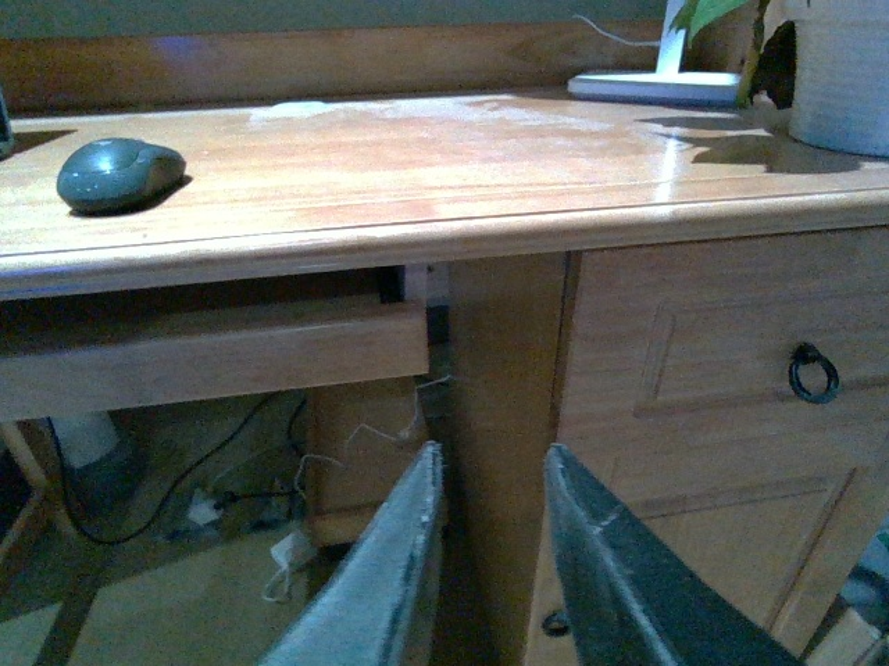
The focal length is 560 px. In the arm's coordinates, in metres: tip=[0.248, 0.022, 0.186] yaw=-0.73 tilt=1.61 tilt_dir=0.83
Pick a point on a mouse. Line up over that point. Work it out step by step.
Mouse: pixel (109, 176)
Where the gripper would land: (488, 588)
Error right in the picture ≈ -0.200 m
Error up in the picture ≈ 0.245 m
Picture right, in the arm's axes = (cos(yaw), sin(yaw)) = (cos(-0.73), sin(-0.73)) = (0.745, -0.667)
Picture up, in the arm's axes = (-sin(yaw), cos(yaw)) = (0.667, 0.745)
Move = error right × picture right + error up × picture up = -0.200 × (0.745, -0.667) + 0.245 × (0.667, 0.745) = (0.014, 0.316) m
Target = tip + move = (0.248, 0.022) + (0.014, 0.316) = (0.262, 0.338) m
Length of the move = √(0.014² + 0.316²) = 0.316 m
Lined up before moving (within 0.02 m)? 0.316 ≥ 0.02, so no
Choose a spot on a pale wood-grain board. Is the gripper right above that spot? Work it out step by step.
Pale wood-grain board: pixel (303, 186)
Where the gripper would land: (488, 588)
Error right in the picture ≈ -0.102 m
Error up in the picture ≈ 0.295 m
Picture right, in the arm's axes = (cos(yaw), sin(yaw)) = (cos(-0.73), sin(-0.73)) = (0.745, -0.667)
Picture up, in the arm's axes = (-sin(yaw), cos(yaw)) = (0.667, 0.745)
Move = error right × picture right + error up × picture up = -0.102 × (0.745, -0.667) + 0.295 × (0.667, 0.745) = (0.121, 0.288) m
Target = tip + move = (0.248, 0.022) + (0.121, 0.288) = (0.369, 0.310) m
Length of the move = √(0.121² + 0.288²) = 0.312 m
Lined up (within 0.02 m)? 0.312 ≥ 0.02, so no
